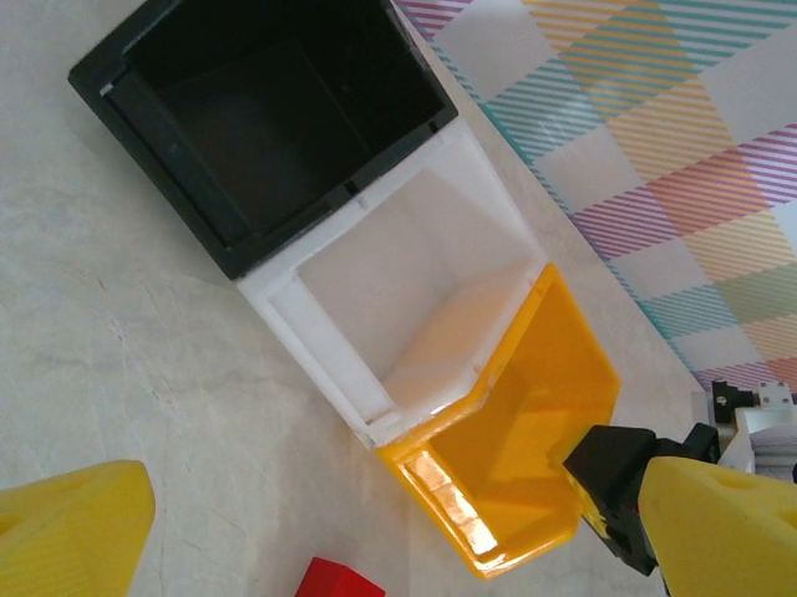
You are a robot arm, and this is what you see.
The left-right offset of the orange-yellow bin at x=480, y=465 with respect to the end effector is 7 centimeters right.
The left-right offset of the black bin at x=262, y=111 with respect to the end effector is 8 centimeters left.
The gap from the gripper tips to the white bin at x=396, y=297 is around 27 centimeters.
Along the gripper's pointing direction, the orange-yellow bin at x=480, y=465 lies ahead of the fingertips by 20 centimeters.
The gripper's remaining advance to be level with the black bin at x=262, y=111 is 27 centimeters.
